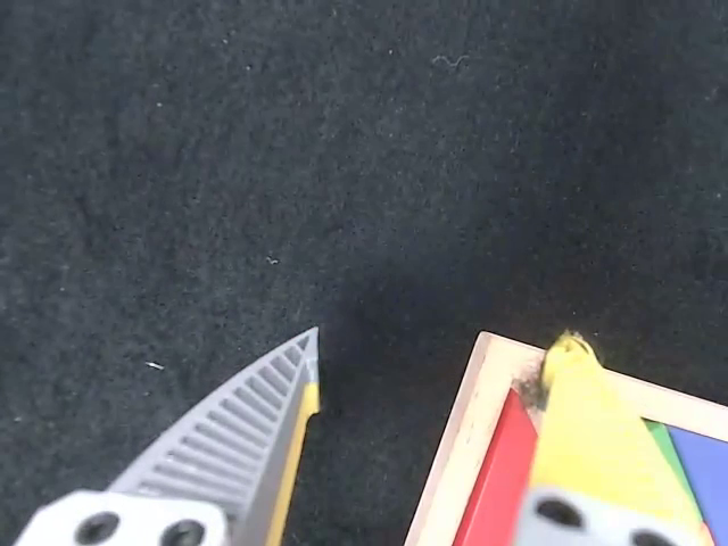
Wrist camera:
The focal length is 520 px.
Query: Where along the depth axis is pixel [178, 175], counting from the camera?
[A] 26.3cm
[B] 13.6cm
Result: B
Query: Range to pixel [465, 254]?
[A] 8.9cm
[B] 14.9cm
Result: B
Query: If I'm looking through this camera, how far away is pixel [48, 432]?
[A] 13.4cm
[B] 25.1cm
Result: A
